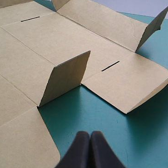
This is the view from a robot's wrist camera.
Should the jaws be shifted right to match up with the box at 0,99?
No.
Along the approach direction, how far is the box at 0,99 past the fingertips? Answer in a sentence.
Moving straight along its axis, the tool tip reaches the level of the box at 0,99 after 22.4 cm.
